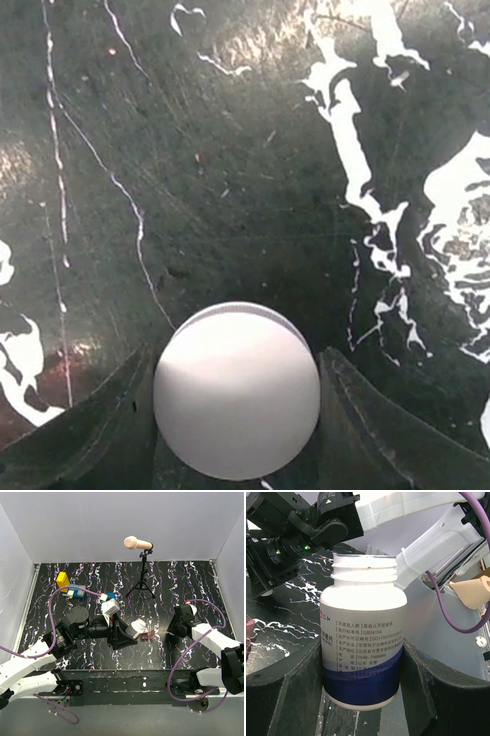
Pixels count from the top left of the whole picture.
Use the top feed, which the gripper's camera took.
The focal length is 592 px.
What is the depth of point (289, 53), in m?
0.137
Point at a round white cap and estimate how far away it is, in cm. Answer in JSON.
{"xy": [238, 391], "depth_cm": 12.2}
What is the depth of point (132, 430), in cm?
9.3
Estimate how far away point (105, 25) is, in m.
0.143
